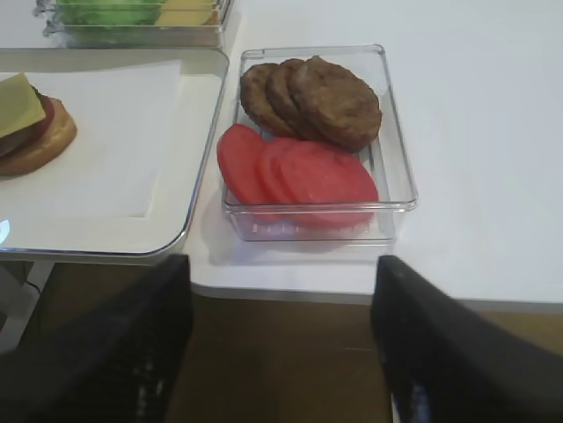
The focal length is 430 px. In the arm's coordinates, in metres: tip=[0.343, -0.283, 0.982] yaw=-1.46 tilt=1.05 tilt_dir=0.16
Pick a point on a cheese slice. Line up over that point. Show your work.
Cheese slice: at (17, 105)
Where the gripper would land: (304, 418)
Gap right in the image ≈ -0.243 m
Gap up in the image ≈ 0.242 m
Image right, in the arm's axes = (cos(yaw), sin(yaw)) = (cos(-1.46), sin(-1.46)) = (0.111, -0.994)
Image up, in the arm's axes = (-sin(yaw), cos(yaw)) = (0.994, 0.111)
Move = gap right × image right + gap up × image up = -0.243 × (0.111, -0.994) + 0.242 × (0.994, 0.111) = (0.214, 0.268) m
Target = tip + move = (0.343, -0.283) + (0.214, 0.268) = (0.557, -0.015) m
Distance to move = √(0.214² + 0.268²) = 0.343 m
Lined up before the move (within 0.02 m)? 0.343 ≥ 0.02, so no
